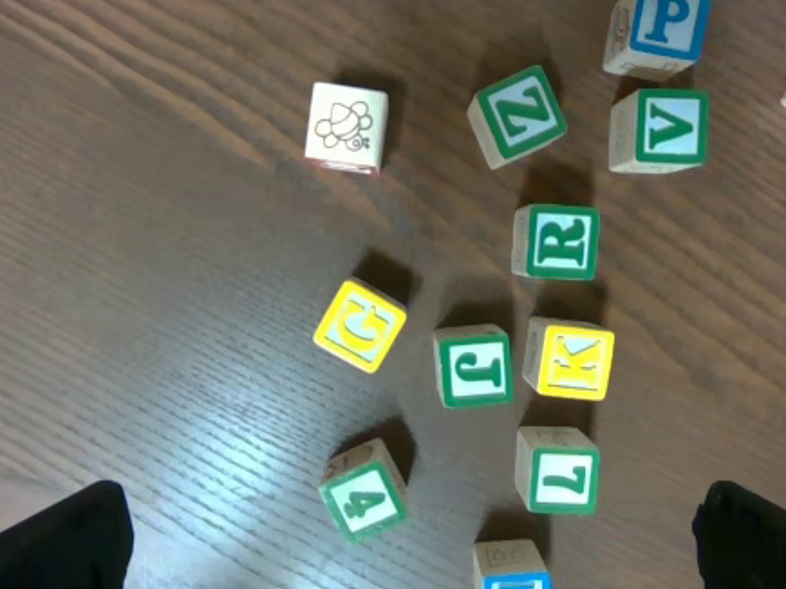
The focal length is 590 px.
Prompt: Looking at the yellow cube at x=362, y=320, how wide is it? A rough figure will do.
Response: 3 cm

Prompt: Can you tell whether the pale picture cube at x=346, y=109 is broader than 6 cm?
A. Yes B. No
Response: B

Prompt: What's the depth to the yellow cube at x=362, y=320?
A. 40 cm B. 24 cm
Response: B

